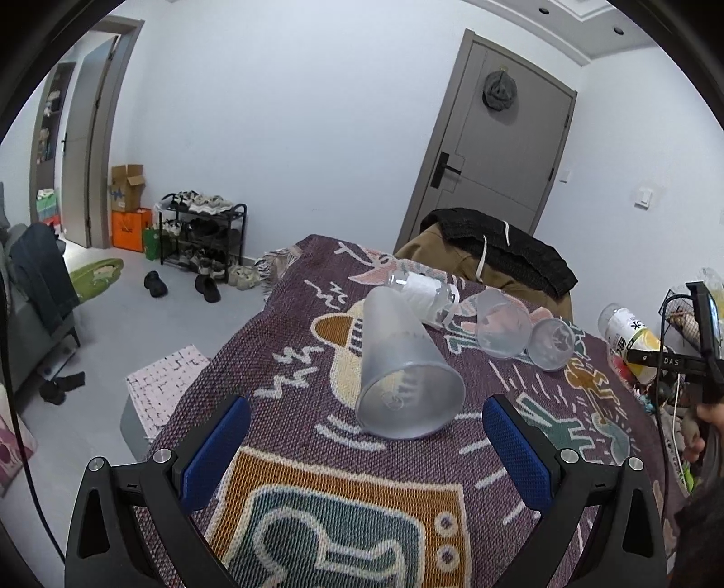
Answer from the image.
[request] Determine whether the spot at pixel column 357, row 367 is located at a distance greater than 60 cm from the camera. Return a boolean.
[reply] false
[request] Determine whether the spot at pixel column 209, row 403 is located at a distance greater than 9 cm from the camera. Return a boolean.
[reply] true
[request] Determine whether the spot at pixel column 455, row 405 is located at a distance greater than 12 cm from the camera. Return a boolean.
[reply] true
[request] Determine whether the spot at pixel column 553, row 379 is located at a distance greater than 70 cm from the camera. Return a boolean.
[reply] false
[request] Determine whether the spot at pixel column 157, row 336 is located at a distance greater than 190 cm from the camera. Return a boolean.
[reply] false
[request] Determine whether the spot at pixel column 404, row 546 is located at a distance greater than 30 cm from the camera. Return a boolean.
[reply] false
